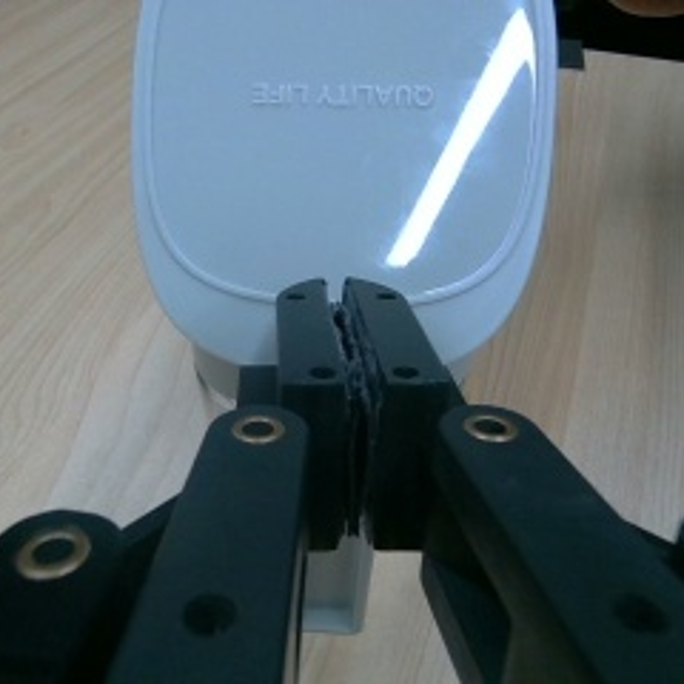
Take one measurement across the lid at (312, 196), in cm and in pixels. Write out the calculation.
Actual size ≈ 8.5 cm
Edge pixels: (135, 196), (545, 196)
Apparent size = 545 - 135 = 410 px
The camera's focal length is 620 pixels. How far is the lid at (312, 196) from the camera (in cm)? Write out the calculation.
Distance from the camera = focal length * actual size / apparent size = 620 * 8.5 / 410 = 12.9 cm
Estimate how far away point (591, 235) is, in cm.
30.3
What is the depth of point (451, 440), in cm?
7.4
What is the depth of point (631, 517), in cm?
20.3
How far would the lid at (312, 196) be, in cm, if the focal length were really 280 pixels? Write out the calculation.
Distance from the camera = focal length * actual size / apparent size = 280 * 8.5 / 410 = 5.8 cm
